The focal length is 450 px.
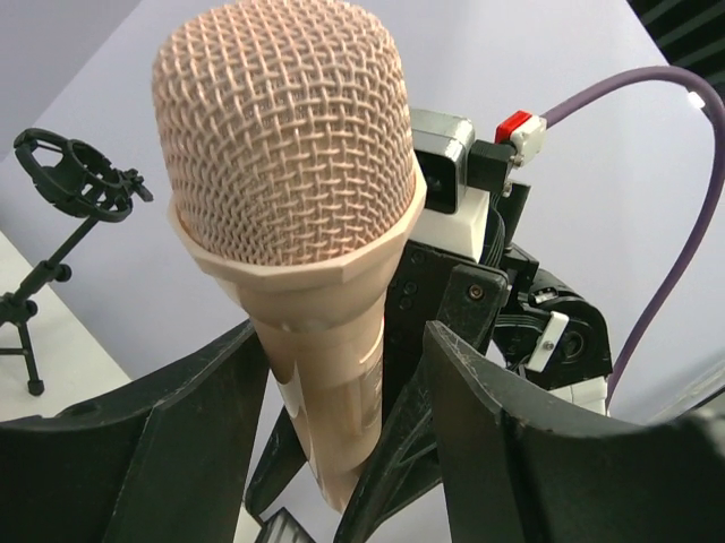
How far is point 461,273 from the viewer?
0.186 meters

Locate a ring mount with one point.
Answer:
[68,175]

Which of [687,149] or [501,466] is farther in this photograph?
[687,149]

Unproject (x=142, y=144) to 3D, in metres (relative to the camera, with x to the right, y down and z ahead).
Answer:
(-0.339, -0.206, 0.688)

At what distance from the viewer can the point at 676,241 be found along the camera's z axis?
0.650m

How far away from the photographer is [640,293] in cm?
66.5

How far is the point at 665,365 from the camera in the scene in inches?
26.87

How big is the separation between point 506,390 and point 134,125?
29.63 inches

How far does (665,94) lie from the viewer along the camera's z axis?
62.0 cm

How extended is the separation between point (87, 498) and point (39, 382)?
62.3 cm

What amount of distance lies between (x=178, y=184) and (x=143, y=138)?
0.717 metres

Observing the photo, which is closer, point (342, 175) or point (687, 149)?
point (342, 175)

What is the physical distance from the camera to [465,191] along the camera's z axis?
19.8cm

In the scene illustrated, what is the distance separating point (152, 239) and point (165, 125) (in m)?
0.716

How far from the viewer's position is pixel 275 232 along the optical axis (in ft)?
0.229

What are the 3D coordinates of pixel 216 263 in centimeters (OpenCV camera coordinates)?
(-2.4, -0.2, 7.4)

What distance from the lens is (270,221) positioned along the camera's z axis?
6.9 centimetres

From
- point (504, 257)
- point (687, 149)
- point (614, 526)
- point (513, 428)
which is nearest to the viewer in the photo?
point (614, 526)
